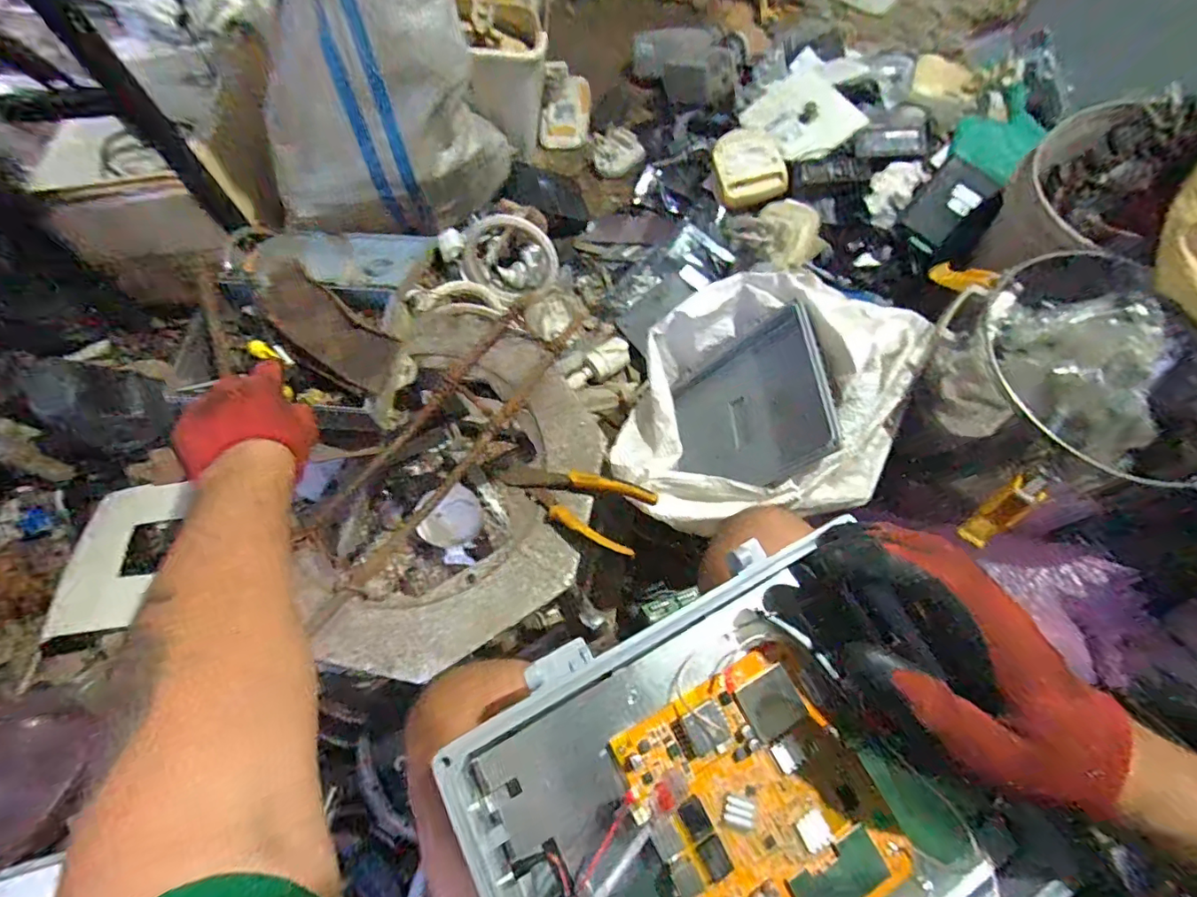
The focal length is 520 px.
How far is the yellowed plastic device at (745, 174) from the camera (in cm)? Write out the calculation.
Opposite edges: (741, 128), (741, 210)
Physical size ≈ 15.8 cm
Size in the image = 210 - 128 = 82 px
Depth = focal length · physical size / size in the image = 520 · 15.8 / 82 = 100.2 cm
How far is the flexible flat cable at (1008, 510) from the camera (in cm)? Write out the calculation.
Opposite edges: (965, 541), (1042, 478)
Physical size ≈ 11.1 cm
Size in the image = √((1042 - 965)² + (541 - 478)²) = 99 px
Depth = focal length · physical size / size in the image = 520 · 11.1 / 99 = 58.3 cm
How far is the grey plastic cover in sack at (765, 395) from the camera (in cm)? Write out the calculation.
Opposite edges: (781, 306), (780, 484)
Physical size ≈ 23.9 cm
Size in the image = √((781 - 780)² + (484 - 306)²) = 178 px
Depth = focal length · physical size / size in the image = 520 · 23.9 / 178 = 69.8 cm
